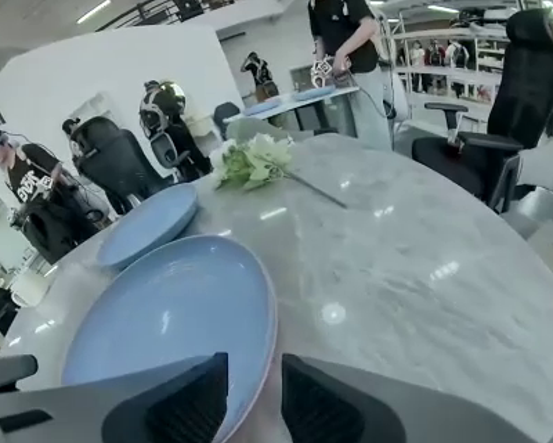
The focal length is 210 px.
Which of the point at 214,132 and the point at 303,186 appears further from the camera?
the point at 214,132

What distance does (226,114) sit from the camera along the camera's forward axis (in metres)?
3.160

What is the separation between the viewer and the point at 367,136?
1.339 metres

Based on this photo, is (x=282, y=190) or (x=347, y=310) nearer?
(x=347, y=310)

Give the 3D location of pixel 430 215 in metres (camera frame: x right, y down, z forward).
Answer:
(0.182, -0.012, 0.222)

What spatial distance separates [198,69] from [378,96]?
290.4cm

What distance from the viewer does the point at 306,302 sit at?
179 mm

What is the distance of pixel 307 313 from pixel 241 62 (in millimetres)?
5566

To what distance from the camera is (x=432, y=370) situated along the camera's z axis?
0.106 meters

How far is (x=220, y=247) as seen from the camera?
8.01 inches

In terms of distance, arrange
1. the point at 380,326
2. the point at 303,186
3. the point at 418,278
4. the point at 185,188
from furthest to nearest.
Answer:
1. the point at 185,188
2. the point at 303,186
3. the point at 418,278
4. the point at 380,326

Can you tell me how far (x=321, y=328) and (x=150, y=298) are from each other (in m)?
0.181

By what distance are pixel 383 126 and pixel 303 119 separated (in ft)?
1.808

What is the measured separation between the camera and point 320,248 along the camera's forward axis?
22.9 cm

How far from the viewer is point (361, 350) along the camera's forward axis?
13.3 centimetres

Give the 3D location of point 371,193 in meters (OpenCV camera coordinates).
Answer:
(0.132, -0.042, 0.285)

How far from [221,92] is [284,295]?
12.192ft

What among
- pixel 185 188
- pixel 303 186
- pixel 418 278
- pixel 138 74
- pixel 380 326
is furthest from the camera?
pixel 138 74

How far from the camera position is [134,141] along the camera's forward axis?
3.271 ft

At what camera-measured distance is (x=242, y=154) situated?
39.8 cm

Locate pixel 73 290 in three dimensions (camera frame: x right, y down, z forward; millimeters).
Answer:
(-447, 137, 320)

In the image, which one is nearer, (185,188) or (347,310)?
(347,310)

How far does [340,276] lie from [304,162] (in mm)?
286
